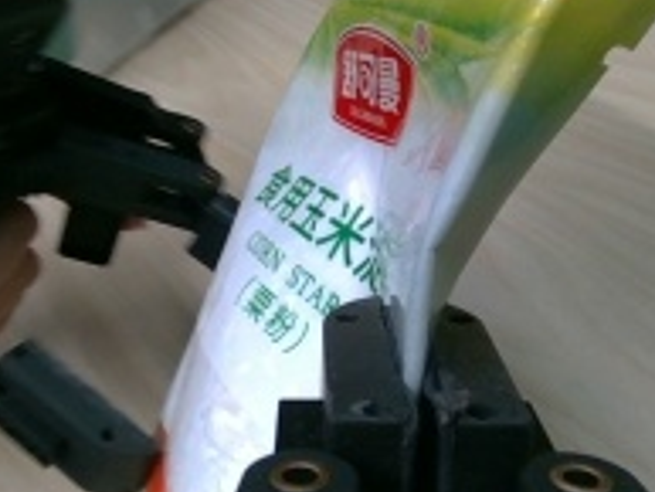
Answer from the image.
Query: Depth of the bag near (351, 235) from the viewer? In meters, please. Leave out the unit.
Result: 0.119
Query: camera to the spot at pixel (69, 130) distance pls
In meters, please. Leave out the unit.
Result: 0.220
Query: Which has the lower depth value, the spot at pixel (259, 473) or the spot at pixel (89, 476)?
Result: spot at pixel (259, 473)
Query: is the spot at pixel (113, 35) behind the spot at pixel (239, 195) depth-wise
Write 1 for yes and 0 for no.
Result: 1
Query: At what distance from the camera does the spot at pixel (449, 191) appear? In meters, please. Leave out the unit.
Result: 0.083
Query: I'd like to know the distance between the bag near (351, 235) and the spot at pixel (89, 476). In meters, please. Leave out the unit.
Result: 0.085
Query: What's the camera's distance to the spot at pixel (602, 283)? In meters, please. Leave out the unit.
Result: 0.239
